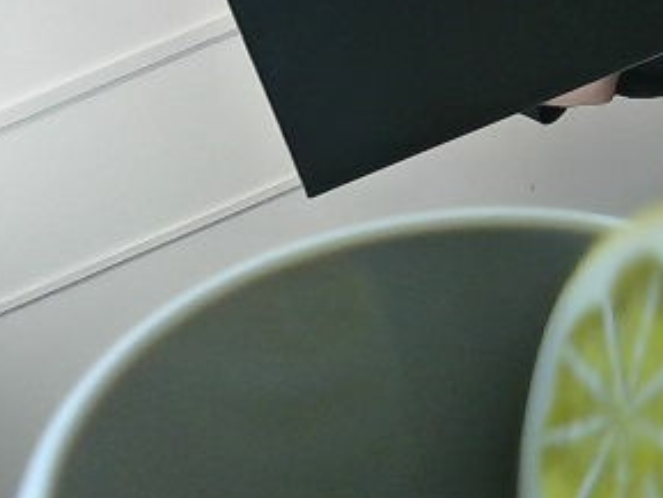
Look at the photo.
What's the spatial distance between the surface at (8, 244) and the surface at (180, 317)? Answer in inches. Roughly 107.0in
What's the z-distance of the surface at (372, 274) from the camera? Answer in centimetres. Roughly 14.3cm
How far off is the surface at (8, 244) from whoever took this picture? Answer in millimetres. Roughly 2736mm
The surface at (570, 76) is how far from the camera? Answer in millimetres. Roughly 663mm
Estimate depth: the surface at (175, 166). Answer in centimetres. Roughly 267.9cm
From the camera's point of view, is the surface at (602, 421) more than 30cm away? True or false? False
